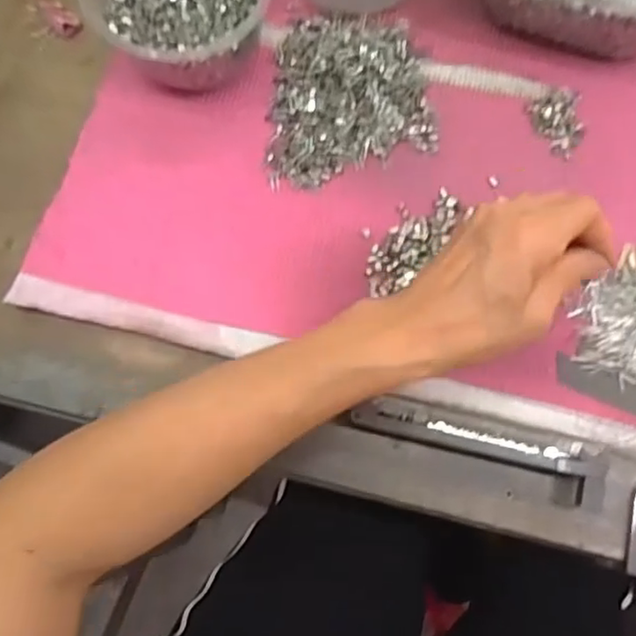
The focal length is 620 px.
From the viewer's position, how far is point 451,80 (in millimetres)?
436

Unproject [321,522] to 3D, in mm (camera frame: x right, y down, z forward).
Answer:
(6, 187, 560)

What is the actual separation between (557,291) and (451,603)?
1.109 ft

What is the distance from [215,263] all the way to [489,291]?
7.31 inches

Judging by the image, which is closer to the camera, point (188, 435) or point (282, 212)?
point (188, 435)

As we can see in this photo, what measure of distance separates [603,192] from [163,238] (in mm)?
290

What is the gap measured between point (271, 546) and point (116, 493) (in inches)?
11.69

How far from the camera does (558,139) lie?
41.4 cm

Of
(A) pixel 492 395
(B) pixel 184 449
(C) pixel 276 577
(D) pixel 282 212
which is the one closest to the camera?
(B) pixel 184 449

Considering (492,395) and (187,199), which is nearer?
(492,395)

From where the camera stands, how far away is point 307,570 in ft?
1.795

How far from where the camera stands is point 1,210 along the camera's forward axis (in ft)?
1.443

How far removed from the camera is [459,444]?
352mm

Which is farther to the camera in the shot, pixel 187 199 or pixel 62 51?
pixel 62 51

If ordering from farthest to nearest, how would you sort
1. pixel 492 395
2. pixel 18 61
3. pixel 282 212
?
pixel 18 61, pixel 282 212, pixel 492 395

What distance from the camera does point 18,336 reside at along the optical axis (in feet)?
1.329

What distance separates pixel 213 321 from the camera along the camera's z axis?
0.393 metres

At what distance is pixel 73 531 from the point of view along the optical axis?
27.9cm

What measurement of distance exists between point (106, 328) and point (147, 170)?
106 mm

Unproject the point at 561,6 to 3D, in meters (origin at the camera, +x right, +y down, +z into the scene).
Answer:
(0.158, -0.198, 0.394)

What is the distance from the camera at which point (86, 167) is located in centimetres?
42.6

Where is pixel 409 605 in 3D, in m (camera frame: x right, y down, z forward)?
(0.083, 0.253, 0.531)

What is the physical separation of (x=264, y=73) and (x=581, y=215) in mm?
250
